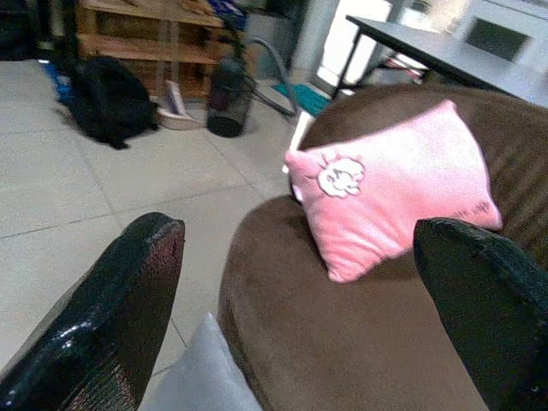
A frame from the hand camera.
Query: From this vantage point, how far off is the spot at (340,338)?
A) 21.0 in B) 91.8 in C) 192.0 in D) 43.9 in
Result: A)
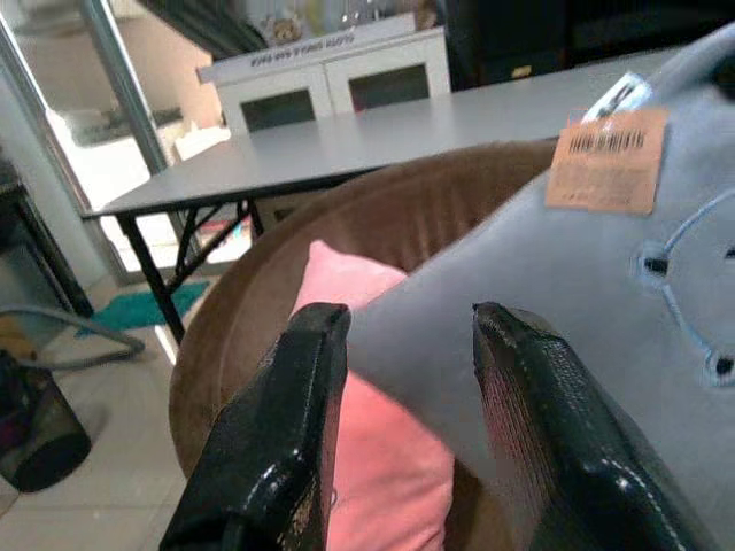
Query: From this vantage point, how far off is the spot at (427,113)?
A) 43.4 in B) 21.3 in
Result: A)
